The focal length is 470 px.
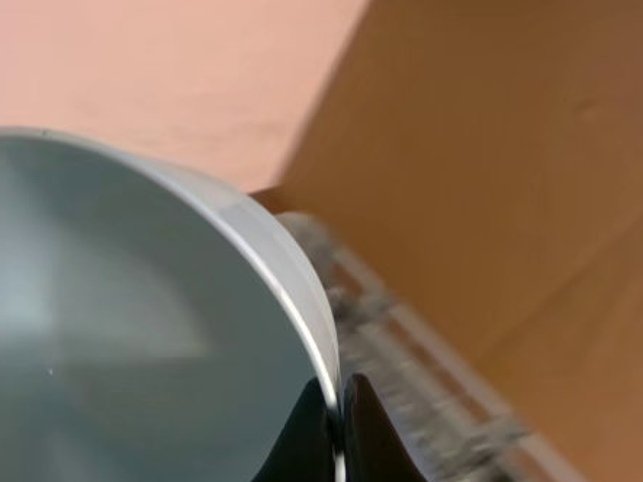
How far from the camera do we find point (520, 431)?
0.48 m

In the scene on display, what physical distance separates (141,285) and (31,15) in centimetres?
27.0

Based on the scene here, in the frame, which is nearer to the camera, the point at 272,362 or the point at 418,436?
the point at 272,362

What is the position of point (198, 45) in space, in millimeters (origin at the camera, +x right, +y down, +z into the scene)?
(-112, -177, 428)

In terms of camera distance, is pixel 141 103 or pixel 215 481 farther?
pixel 141 103

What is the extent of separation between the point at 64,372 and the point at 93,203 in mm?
57

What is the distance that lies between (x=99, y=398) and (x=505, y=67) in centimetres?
52.8

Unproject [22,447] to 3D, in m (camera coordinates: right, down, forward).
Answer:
(-0.085, 0.059, 0.133)

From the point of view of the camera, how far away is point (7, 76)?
0.32 meters

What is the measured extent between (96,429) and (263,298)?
73 millimetres

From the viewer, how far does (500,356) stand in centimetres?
64.2

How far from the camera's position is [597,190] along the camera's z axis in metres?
0.51

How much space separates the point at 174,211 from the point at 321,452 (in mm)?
75

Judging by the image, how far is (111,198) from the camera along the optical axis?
4.76 inches

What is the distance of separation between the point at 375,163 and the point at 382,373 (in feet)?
0.95

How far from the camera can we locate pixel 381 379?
1.711ft

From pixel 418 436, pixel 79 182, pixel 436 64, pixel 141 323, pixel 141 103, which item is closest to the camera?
pixel 79 182

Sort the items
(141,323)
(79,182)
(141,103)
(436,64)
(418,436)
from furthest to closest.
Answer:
(436,64)
(418,436)
(141,103)
(141,323)
(79,182)

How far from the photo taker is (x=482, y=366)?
0.66m

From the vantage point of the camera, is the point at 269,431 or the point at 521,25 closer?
the point at 269,431

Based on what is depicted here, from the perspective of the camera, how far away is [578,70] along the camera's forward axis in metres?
0.49

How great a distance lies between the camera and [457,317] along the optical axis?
660 millimetres

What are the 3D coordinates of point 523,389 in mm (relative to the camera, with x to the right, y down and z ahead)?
(276, 204, 637)
